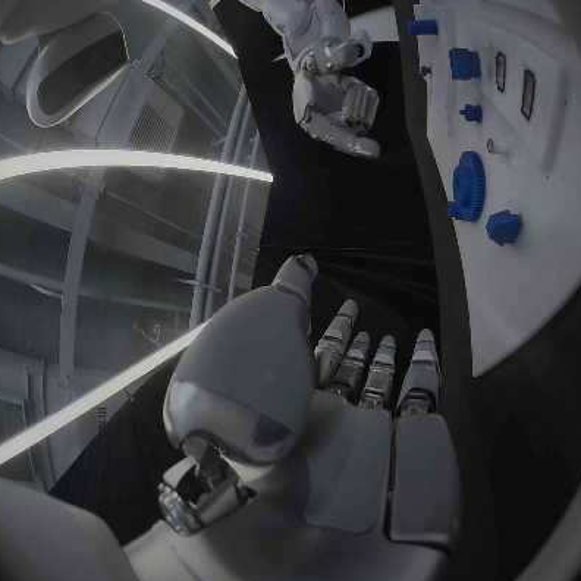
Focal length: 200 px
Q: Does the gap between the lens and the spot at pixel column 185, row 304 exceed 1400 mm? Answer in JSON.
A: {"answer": true}
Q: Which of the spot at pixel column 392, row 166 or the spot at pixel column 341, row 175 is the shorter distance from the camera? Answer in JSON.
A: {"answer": "spot at pixel column 392, row 166"}
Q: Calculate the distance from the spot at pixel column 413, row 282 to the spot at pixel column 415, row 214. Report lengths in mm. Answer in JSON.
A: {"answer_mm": 343}
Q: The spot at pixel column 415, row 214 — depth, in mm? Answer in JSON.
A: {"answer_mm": 943}
